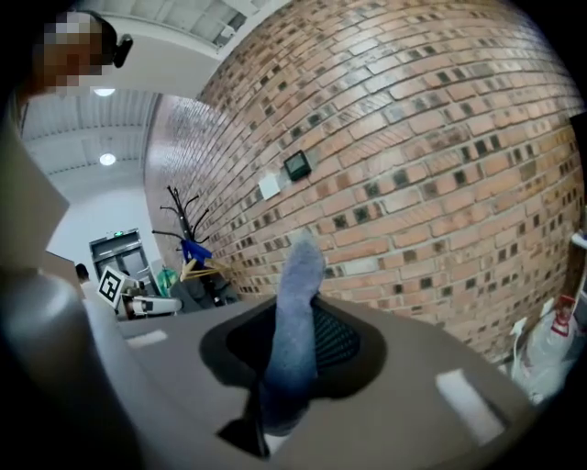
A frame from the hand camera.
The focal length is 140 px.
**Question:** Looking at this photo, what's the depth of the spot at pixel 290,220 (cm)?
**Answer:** 57.2

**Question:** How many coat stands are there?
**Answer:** Just one.

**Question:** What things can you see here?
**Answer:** A brick wall, a coat stand, a grey surface, a bluish-grey elongated object, a black and white marker and a clear plastic bag.

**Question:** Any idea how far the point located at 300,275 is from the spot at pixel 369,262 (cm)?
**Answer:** 44.1

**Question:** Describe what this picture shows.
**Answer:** A wide-angle view across a grey surface in a room with a tall brick wall, with a blurry bluish-grey object up close and a coat stand in the background.

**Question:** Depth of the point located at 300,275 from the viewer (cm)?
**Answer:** 10.1

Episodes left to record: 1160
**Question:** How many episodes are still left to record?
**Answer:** There are 1160 episodes left to record.

